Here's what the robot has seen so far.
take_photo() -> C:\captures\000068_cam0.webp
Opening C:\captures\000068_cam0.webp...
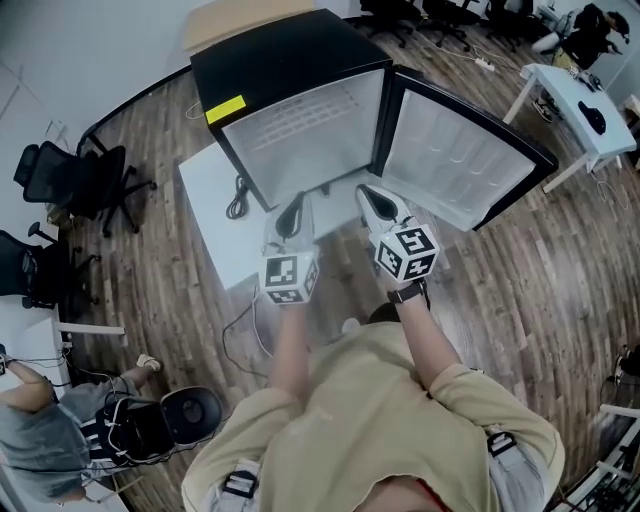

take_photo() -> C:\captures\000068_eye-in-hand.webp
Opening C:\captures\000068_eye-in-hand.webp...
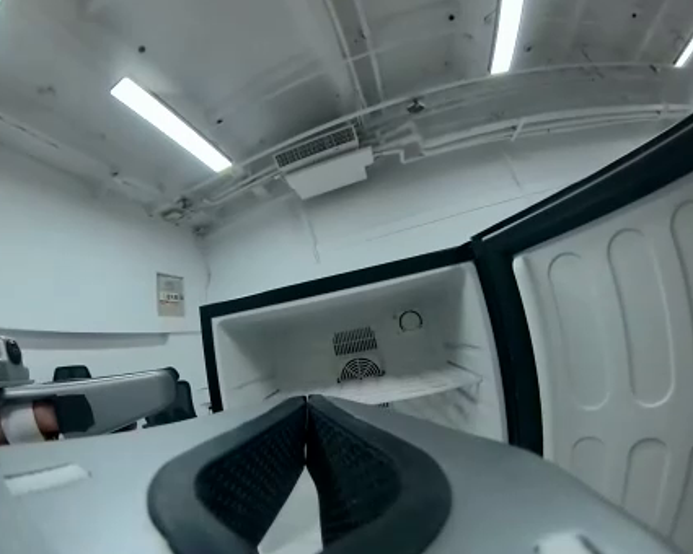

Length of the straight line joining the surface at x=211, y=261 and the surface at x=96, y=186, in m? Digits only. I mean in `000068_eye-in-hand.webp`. 1.90
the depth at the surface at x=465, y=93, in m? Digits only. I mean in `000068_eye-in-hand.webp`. 2.30
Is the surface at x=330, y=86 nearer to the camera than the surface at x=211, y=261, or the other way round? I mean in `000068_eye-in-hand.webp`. surface at x=330, y=86
